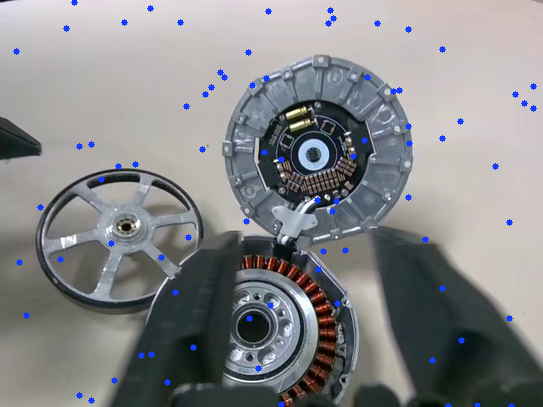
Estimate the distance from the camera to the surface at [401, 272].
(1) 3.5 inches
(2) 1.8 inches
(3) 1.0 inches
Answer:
(1) 3.5 inches
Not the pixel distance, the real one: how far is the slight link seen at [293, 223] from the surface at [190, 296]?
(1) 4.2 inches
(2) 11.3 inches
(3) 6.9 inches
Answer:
(1) 4.2 inches
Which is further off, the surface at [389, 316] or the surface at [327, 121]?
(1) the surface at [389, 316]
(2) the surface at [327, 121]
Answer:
(2) the surface at [327, 121]
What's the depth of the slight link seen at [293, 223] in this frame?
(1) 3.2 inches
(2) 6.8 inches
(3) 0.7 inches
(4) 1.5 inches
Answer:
(2) 6.8 inches
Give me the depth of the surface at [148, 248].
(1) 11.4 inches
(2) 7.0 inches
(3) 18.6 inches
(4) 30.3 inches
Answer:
(2) 7.0 inches
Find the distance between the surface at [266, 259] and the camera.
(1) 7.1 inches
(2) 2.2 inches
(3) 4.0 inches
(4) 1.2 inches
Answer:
(1) 7.1 inches
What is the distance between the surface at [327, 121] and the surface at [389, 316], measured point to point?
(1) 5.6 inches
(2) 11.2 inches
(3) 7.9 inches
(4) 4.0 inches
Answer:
(4) 4.0 inches
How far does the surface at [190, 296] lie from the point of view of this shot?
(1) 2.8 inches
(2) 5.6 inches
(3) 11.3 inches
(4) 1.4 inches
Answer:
(1) 2.8 inches
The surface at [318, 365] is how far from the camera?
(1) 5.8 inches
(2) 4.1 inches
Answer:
(1) 5.8 inches
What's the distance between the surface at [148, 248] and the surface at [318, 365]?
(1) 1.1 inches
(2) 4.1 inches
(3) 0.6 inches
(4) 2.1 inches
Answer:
(2) 4.1 inches
